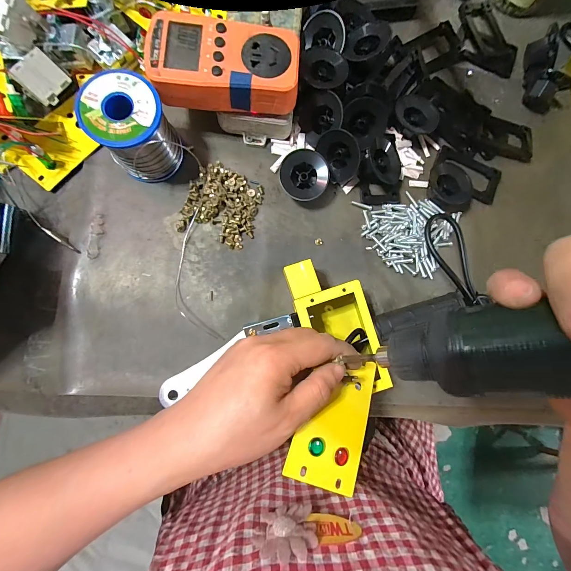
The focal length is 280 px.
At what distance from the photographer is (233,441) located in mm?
155

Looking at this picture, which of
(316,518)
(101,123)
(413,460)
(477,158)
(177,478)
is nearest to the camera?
(177,478)

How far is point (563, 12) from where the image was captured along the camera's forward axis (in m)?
0.344

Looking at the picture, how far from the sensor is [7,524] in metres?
0.152

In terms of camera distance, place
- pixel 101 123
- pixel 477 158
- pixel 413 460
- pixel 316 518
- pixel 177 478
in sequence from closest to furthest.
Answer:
pixel 177 478, pixel 316 518, pixel 101 123, pixel 477 158, pixel 413 460

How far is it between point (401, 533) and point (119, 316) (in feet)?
0.921

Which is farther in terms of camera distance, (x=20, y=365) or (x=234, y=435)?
(x=20, y=365)

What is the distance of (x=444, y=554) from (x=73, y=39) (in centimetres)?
50.9

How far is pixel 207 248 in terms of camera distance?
0.289 meters

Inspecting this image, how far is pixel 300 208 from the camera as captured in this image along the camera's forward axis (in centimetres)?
29.9

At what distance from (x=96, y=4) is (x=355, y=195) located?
1.028ft

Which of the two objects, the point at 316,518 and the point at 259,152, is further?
the point at 259,152

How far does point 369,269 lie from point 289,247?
0.287 feet

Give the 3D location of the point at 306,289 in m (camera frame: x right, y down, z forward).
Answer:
(0.020, 0.004, 0.250)

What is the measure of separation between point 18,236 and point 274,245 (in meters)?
0.236

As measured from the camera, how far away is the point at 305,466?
17.6cm

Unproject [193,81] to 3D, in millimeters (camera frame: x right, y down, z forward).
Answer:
(-76, -170, 242)

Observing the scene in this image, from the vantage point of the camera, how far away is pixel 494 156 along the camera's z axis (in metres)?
0.322

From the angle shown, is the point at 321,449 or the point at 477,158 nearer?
the point at 321,449

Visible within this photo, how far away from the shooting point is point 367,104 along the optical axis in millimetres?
275

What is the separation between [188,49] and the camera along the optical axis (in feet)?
0.805

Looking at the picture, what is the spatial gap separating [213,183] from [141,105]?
82mm

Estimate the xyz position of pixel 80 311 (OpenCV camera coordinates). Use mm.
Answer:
(-189, 24, 268)
